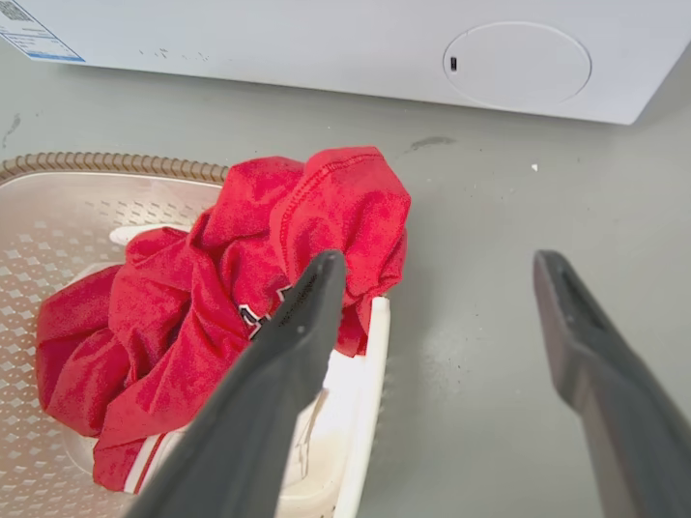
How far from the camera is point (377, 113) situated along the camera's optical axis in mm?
472

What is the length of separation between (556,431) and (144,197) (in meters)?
0.348

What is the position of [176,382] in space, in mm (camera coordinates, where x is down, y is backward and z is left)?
(85, -359, 115)

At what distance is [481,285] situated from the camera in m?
0.403

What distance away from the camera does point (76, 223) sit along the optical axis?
0.401 metres

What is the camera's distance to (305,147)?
1.569ft

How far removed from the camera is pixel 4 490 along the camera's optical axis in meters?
0.370

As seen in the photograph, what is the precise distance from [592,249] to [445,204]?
0.137m

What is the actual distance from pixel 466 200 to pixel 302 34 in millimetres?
197

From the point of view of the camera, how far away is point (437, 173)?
1.444 ft

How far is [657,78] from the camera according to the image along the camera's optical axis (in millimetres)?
322

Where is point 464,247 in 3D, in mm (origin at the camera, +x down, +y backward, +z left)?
(-10, -415, -104)

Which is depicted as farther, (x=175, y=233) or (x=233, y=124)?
(x=233, y=124)

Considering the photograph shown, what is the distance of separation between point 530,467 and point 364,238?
23.5cm

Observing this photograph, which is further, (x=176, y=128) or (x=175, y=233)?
(x=176, y=128)

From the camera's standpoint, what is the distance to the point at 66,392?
1.291 ft

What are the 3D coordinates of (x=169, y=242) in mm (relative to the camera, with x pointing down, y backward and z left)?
(-13, -358, 121)

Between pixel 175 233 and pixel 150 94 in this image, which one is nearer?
pixel 175 233

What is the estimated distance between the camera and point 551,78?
35.8cm

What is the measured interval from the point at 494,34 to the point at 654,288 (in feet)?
0.804

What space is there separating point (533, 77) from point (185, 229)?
11.62 inches
